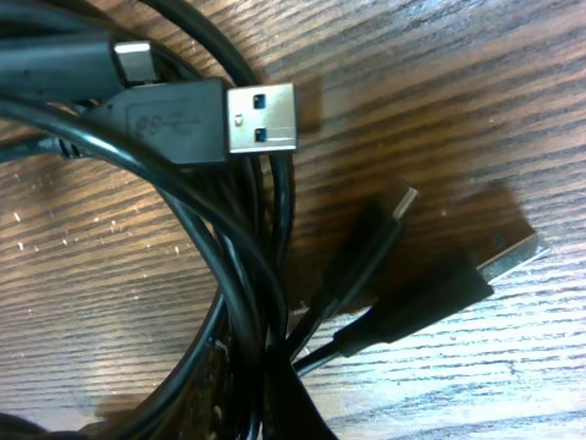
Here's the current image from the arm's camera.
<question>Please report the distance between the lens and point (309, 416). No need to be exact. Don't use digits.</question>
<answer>Six centimetres</answer>
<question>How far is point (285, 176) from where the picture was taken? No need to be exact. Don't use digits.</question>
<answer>Nine centimetres</answer>
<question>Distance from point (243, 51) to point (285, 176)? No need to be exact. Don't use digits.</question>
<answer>Three centimetres</answer>
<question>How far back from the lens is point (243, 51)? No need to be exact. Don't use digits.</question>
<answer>Nine centimetres</answer>
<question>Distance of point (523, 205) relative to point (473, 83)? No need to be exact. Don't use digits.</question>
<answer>Three centimetres</answer>
